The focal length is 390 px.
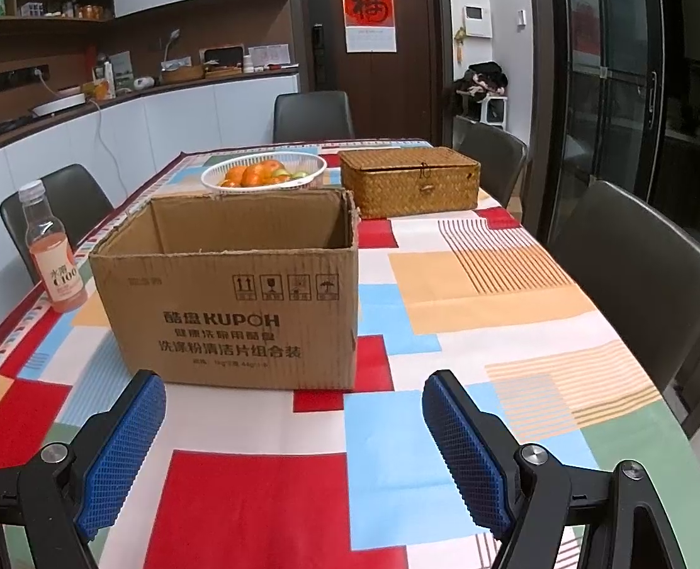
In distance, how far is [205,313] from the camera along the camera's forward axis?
30.7 centimetres

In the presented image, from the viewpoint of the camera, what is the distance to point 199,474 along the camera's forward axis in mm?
278

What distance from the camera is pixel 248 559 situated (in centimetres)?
22.0

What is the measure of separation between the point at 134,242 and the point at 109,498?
0.36m

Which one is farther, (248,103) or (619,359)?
(248,103)

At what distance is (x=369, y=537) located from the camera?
240 mm

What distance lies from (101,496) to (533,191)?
228.4 centimetres

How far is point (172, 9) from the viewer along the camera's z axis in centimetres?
165.7

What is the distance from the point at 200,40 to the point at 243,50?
29.3cm

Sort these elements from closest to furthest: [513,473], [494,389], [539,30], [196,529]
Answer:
1. [513,473]
2. [196,529]
3. [494,389]
4. [539,30]

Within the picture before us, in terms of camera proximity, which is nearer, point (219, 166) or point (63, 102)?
point (219, 166)

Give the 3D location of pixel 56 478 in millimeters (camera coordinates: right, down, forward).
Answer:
(-61, 44, 58)

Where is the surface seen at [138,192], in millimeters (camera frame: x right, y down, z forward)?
(-556, -244, 899)

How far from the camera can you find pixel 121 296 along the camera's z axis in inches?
11.75

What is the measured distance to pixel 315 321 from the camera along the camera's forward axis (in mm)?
311

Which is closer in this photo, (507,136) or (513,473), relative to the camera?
(513,473)

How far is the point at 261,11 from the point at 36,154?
5.207 ft

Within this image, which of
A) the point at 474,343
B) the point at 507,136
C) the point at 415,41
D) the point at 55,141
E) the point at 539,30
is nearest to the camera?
the point at 474,343

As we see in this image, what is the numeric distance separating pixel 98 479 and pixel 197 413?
0.29 metres

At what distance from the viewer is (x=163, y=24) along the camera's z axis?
1.79 m

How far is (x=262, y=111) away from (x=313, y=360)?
1.94 m

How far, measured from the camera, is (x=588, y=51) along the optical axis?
4.257 ft

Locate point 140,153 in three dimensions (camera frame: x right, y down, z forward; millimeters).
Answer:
(-1132, -719, 1811)
